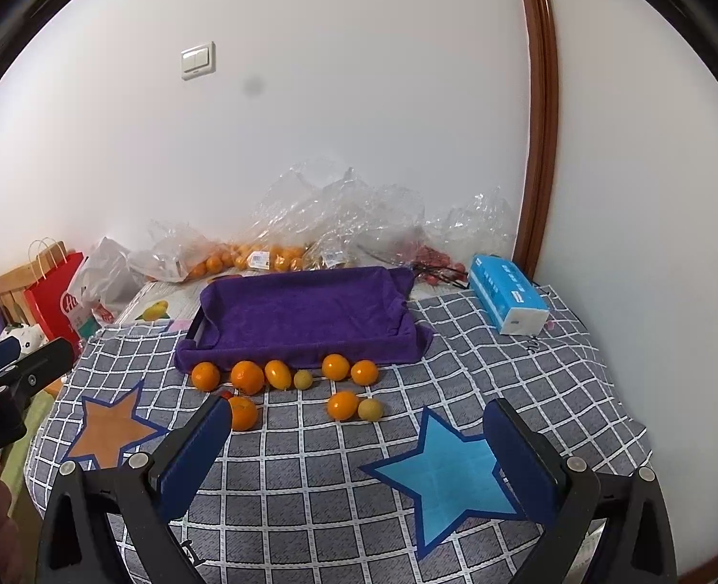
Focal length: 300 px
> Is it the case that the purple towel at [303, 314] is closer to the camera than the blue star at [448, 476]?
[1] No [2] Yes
[1] No
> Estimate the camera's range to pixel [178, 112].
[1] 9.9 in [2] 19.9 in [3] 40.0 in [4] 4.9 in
[2] 19.9 in
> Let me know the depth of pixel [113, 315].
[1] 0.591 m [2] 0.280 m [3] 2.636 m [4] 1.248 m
[1] 0.591 m
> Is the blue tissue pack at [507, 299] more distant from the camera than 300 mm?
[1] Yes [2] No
[1] Yes
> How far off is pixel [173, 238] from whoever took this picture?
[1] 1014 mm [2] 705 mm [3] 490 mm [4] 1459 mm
[3] 490 mm
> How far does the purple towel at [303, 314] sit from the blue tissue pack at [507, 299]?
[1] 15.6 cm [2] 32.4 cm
[2] 32.4 cm
